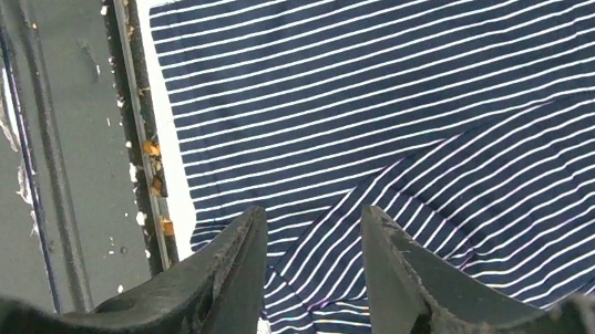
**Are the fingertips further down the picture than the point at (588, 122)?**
yes

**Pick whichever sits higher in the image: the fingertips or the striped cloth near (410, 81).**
the striped cloth near (410, 81)

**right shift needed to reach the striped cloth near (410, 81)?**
yes

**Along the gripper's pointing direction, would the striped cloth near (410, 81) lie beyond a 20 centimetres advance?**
no

